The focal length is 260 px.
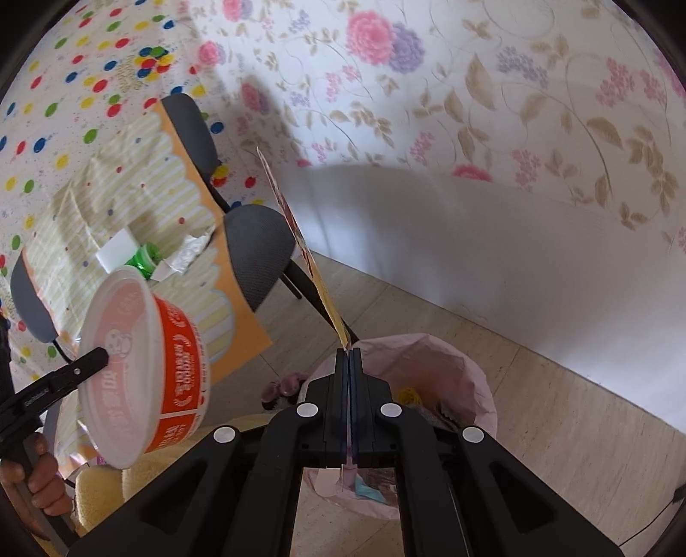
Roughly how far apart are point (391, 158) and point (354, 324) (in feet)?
1.551

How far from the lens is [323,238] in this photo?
93.1 cm

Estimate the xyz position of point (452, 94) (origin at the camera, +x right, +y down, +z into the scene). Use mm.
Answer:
(153, -280, 276)

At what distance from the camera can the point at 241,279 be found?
275mm

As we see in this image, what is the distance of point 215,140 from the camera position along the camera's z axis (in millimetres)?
687

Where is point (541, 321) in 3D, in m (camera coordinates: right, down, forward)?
(0.406, 0.062, 0.437)

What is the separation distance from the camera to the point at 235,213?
0.448 meters

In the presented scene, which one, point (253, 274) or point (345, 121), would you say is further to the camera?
point (345, 121)

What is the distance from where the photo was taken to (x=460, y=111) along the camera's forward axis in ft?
0.952

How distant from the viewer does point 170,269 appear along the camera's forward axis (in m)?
0.419

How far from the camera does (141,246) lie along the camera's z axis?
454mm

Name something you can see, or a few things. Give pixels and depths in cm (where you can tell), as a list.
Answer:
- thin flat paper lid (299, 248)
- pink-lined trash bin (446, 368): 34.6 cm
- tiled floor (557, 406): 40.2 cm

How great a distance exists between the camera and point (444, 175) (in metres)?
0.401

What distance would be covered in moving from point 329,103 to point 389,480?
67.9 cm

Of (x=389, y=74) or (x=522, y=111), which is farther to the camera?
(x=389, y=74)

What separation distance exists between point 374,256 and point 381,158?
1.091 feet

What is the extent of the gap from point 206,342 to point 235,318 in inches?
1.65

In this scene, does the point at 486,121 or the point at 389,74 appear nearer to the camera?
the point at 486,121
